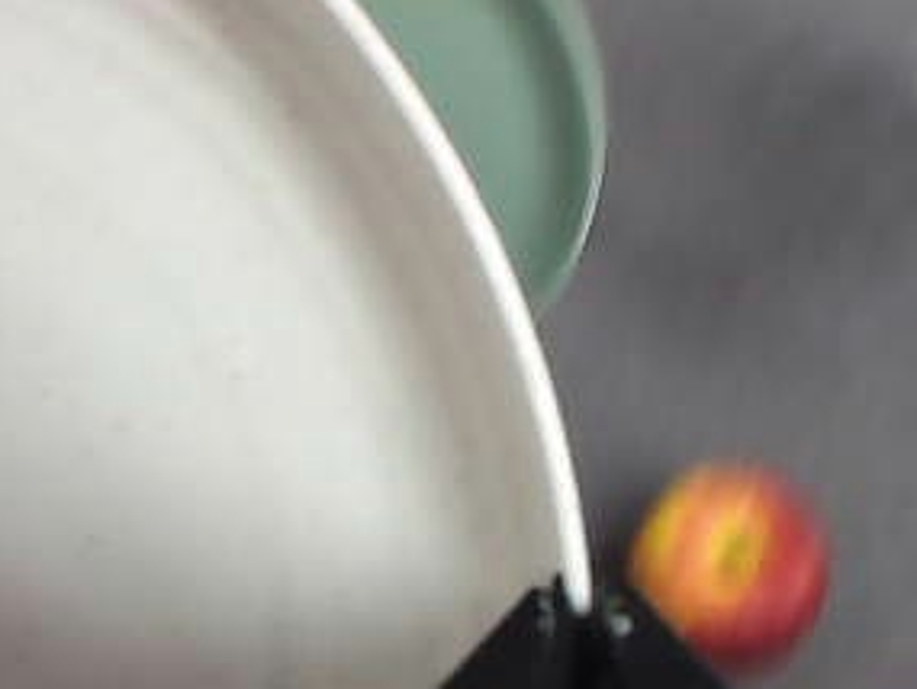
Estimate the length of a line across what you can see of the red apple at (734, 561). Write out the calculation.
Real size ≈ 6.7 cm
Edges: (664, 490), (805, 632)
Size in pixels = √((805 − 664)² + (632 − 490)²) = 200 px
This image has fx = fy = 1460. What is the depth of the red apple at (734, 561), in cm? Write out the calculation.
Depth = focal length × real size ÷ size in pixels = 1460 × 6.7 ÷ 200 = 48.9 cm
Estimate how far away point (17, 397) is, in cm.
16.3
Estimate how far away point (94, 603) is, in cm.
16.4
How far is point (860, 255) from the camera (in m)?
0.677
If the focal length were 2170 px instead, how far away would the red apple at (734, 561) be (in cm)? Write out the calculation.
Depth = focal length × real size ÷ size in pixels = 2170 × 6.7 ÷ 200 = 72.7 cm
